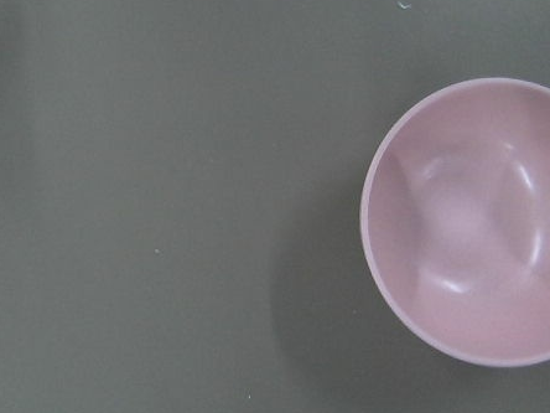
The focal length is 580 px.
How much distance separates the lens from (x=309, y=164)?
32.6 centimetres

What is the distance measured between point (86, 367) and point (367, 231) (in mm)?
167

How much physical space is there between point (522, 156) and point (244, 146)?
15.1 centimetres

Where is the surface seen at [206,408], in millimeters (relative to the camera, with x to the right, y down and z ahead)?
(-37, 109, 315)

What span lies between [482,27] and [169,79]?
0.183m

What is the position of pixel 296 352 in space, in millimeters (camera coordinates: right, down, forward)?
(12, 80, 322)

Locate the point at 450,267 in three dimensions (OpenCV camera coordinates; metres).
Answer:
(0.096, 0.033, 0.326)

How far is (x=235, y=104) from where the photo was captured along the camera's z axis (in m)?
0.322

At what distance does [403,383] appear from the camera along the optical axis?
1.076 ft

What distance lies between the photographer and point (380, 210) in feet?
1.004

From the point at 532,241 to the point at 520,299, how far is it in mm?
33

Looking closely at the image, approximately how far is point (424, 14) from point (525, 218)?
12.8 centimetres

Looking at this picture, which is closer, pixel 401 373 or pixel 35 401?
pixel 35 401

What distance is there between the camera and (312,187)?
326 mm

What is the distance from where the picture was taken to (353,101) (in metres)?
0.330

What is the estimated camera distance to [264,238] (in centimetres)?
32.2

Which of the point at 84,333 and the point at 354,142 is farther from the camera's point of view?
the point at 354,142

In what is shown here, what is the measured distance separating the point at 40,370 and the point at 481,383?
0.242 meters

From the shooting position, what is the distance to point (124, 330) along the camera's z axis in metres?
0.312

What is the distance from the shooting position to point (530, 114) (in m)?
0.300
